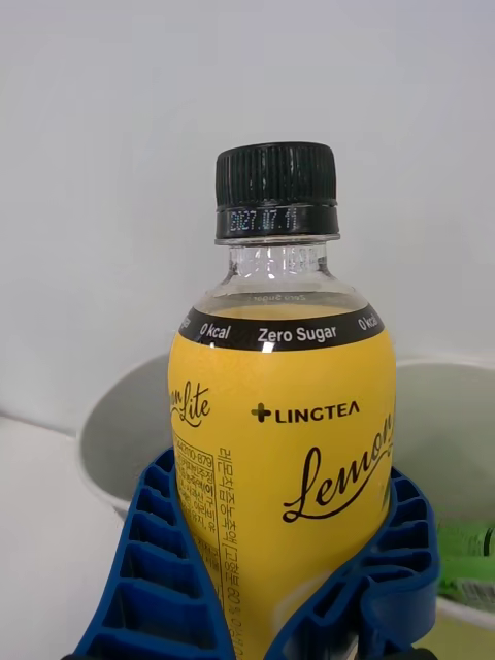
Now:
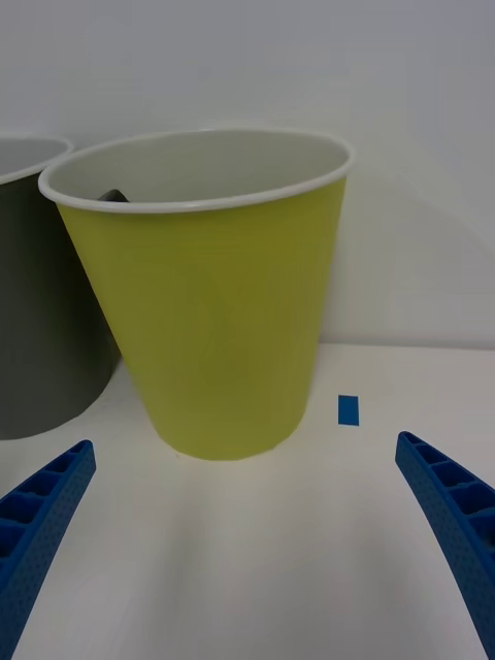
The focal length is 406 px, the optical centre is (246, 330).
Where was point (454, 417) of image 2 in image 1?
out of view
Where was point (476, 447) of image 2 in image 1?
out of view
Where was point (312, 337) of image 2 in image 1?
out of view
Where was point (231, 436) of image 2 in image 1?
out of view
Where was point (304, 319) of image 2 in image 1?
out of view
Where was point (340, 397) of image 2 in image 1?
out of view
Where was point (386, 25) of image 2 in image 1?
out of view
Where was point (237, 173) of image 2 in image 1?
[467, 406]
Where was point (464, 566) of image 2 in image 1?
on the gripper
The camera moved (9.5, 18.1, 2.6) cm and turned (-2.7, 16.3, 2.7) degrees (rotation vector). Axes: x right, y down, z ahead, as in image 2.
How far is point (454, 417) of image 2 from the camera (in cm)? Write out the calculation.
In image 1: out of view, so can't triangulate
Depth by eye: about 37.1 cm
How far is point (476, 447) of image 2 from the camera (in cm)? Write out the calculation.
In image 1: out of view, so can't triangulate
Depth by eye: about 34.3 cm
